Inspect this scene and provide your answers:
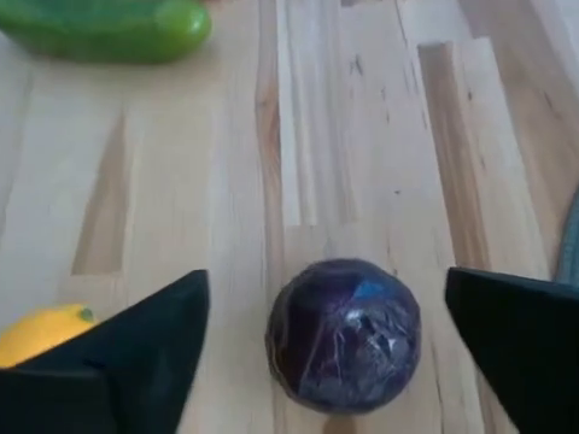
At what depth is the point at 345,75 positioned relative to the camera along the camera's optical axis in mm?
245

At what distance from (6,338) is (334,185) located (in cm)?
17.4

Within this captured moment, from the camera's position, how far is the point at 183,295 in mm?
86

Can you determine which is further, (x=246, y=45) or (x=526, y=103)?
(x=246, y=45)

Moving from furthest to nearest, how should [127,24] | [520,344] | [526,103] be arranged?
[127,24] > [526,103] > [520,344]

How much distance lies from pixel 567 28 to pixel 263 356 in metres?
0.263

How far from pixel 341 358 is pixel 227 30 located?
0.757ft

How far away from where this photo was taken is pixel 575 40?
0.231 meters

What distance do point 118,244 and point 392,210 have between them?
15.7cm

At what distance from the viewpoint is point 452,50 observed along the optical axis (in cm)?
24.1

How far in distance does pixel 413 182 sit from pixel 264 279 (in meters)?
0.097

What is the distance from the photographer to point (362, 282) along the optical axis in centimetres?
14.5

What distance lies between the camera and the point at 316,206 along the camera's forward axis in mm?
218

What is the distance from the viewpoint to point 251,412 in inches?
7.38

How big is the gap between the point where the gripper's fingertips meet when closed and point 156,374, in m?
0.053

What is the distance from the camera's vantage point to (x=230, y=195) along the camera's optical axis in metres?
0.228

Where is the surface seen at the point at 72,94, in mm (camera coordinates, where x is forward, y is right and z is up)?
(270, -150, 85)

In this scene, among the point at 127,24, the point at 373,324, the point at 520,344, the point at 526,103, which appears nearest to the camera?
the point at 520,344

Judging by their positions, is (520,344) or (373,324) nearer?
(520,344)

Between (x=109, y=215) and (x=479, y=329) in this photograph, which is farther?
(x=109, y=215)

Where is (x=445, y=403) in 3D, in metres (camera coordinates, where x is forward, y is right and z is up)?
(0.178, 0.072, -0.086)

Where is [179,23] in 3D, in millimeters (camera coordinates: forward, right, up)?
(243, -69, 121)

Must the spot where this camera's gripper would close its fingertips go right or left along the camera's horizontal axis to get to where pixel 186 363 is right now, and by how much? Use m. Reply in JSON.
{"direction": "left", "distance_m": 0.035}

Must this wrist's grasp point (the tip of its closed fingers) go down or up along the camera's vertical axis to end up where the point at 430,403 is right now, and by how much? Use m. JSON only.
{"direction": "down", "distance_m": 0.067}

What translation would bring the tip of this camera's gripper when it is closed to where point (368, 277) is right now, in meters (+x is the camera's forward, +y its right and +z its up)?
(0.038, 0.018, -0.004)

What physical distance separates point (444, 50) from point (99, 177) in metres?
0.230

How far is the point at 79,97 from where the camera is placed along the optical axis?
26.9cm
